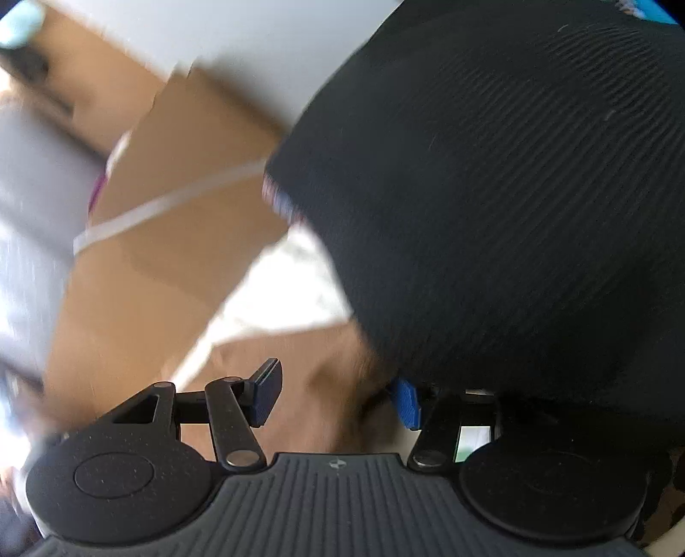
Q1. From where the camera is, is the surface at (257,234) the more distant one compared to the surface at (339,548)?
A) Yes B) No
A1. A) Yes

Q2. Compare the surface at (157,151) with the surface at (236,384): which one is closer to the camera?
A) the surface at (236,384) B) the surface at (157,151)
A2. A) the surface at (236,384)

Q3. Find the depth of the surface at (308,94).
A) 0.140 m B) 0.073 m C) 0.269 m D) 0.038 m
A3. C) 0.269 m

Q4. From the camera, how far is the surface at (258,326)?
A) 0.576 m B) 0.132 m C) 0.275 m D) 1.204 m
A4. C) 0.275 m

